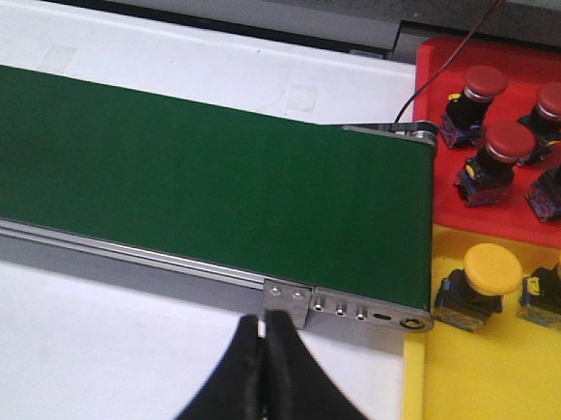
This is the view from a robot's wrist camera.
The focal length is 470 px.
Query: Using clock directions with 12 straight ahead, is the yellow tray located at <488, 393> nearer 9 o'clock or 3 o'clock for someone in front of the camera facing it?
1. 3 o'clock
2. 9 o'clock
Result: 2.
Query: If a pan meant to centre the yellow tray located at <488, 393> went the wrong way, which edge of the view would the yellow tray located at <488, 393> drift toward, right or left?
1. left
2. right
Result: 2.
